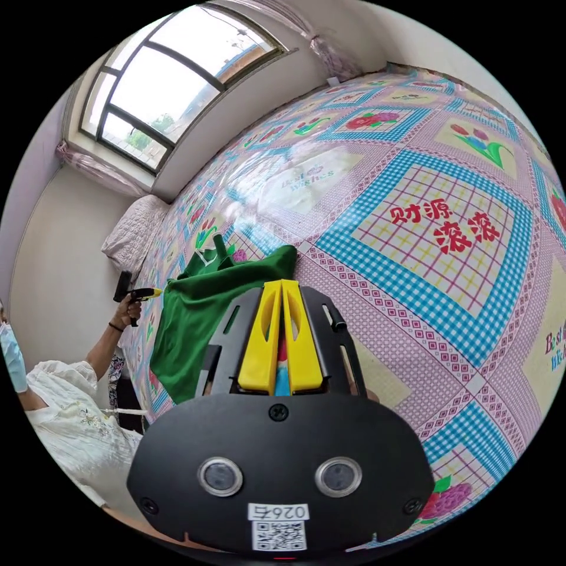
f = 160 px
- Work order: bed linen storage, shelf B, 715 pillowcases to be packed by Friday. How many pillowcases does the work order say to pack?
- 715 pillowcases
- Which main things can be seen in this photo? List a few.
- Green cloth, patterned covering, window, curtains, pillow, person, grippers
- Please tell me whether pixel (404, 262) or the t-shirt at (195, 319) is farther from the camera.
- the t-shirt at (195, 319)
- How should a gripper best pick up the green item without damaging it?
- Pinch an edge gently, lift slowly
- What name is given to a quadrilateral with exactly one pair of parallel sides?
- A trapezoid (or trapezium)
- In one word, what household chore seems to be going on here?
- Folding
